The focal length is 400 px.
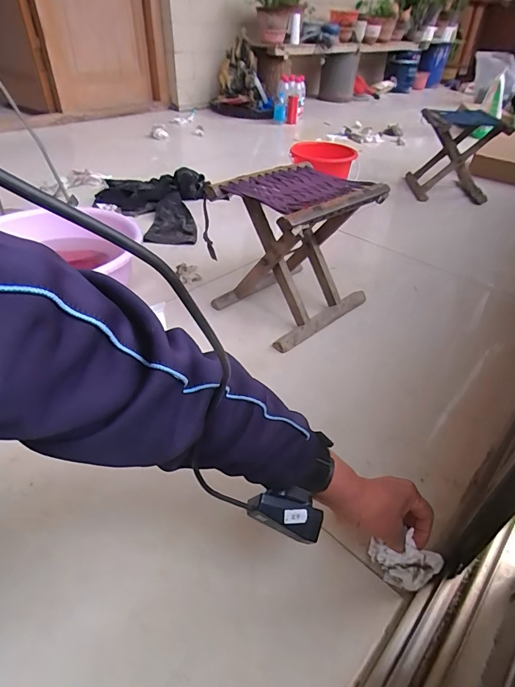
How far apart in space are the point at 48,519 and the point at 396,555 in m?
0.42

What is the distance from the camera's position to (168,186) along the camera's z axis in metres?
1.33

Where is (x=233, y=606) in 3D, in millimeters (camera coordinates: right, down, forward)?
(-26, 287, 432)

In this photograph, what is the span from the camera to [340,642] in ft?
1.35

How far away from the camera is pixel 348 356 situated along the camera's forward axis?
0.79m

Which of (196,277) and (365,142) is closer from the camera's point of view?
(196,277)

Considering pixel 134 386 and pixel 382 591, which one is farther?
pixel 382 591

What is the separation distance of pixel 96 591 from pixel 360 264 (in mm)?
871

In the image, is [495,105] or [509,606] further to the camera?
[495,105]

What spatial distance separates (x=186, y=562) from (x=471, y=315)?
935 millimetres

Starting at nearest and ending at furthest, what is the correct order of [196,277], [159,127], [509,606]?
[509,606] < [196,277] < [159,127]

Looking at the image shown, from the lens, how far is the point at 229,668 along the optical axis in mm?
391

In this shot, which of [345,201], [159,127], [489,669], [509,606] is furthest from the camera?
[159,127]

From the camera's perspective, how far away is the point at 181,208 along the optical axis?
1.25 metres

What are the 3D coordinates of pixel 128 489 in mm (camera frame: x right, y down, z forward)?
(-174, 197, 534)

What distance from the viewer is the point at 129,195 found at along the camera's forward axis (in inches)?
51.50

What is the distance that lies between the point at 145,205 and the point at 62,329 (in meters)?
1.20

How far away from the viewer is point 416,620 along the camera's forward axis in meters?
0.43

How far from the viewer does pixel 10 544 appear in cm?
46.3

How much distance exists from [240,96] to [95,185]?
1.56 m

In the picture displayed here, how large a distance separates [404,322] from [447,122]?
0.91 meters

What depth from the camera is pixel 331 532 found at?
49.4 centimetres

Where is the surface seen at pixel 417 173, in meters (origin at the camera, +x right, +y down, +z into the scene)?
(0.649, -0.690, 1.603)
